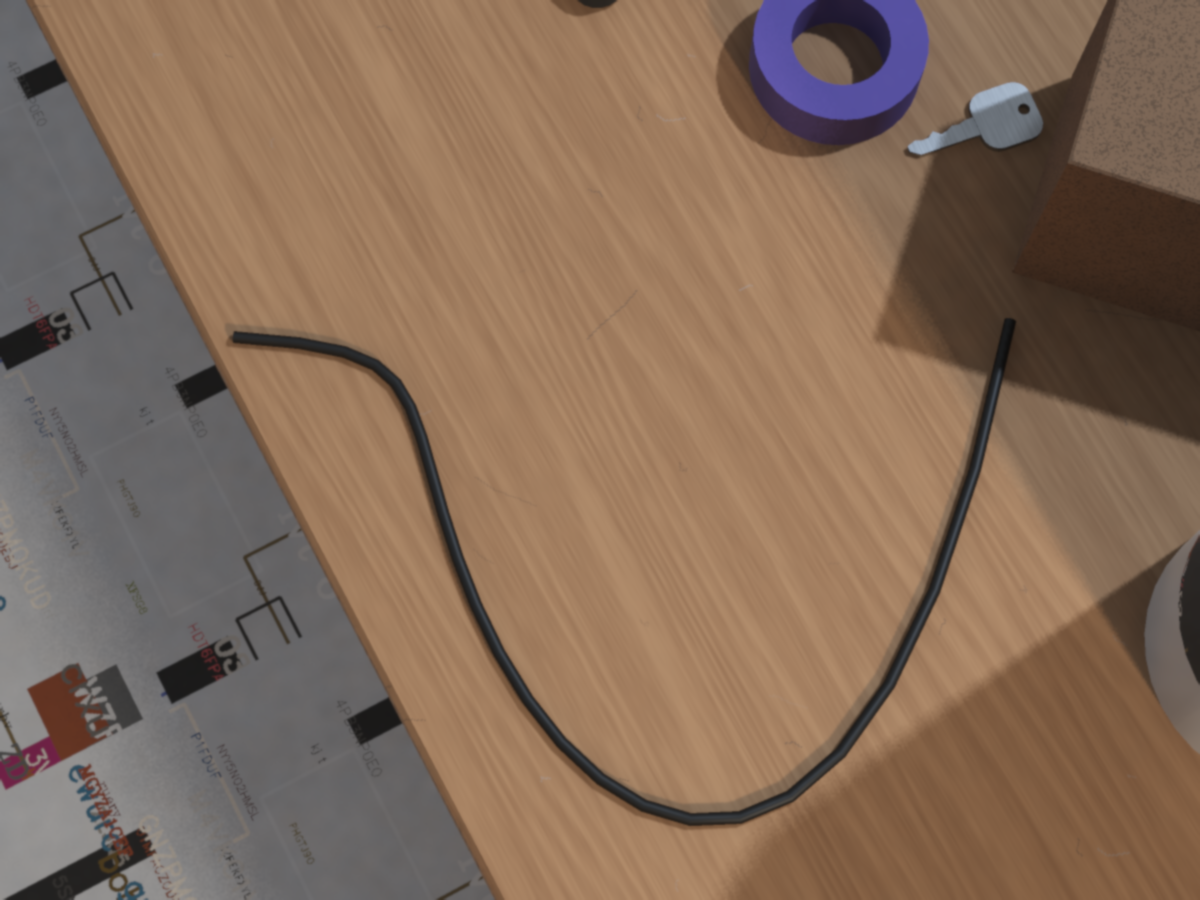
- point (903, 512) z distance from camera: 70.0 centimeters
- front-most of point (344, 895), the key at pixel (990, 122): the key at pixel (990, 122)
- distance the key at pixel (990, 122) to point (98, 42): 29.2 centimeters
